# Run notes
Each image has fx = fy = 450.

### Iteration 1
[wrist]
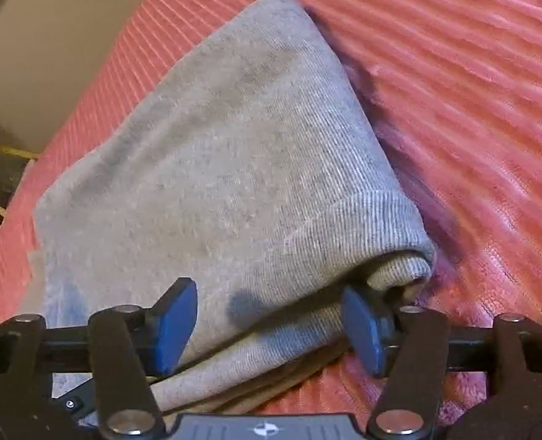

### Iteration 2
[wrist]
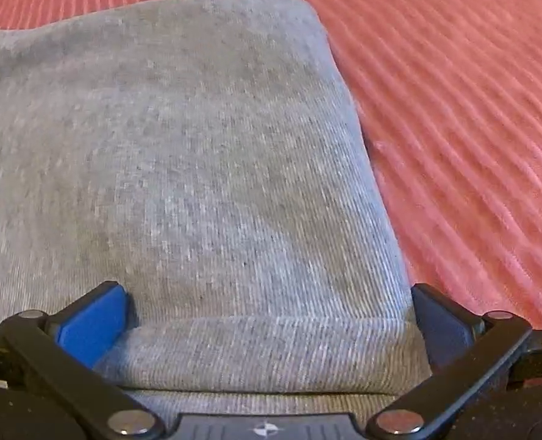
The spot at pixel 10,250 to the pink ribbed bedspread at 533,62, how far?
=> 32.0cm.
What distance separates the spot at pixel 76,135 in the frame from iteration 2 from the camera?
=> 21.7cm.
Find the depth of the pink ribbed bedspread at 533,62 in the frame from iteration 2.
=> 25.0cm.
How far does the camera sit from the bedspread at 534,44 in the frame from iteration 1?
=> 17.3cm.
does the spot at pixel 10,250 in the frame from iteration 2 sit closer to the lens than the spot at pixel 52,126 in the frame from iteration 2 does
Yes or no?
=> Yes.
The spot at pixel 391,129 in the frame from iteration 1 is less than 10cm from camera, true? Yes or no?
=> No.
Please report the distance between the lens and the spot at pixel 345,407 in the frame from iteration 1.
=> 17.4cm.
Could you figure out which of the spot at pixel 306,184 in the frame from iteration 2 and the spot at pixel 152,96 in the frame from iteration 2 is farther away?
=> The spot at pixel 152,96 in the frame from iteration 2.
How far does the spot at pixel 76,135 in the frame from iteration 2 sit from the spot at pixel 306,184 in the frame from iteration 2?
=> 12.3cm.
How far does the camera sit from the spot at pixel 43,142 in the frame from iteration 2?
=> 21.9cm.
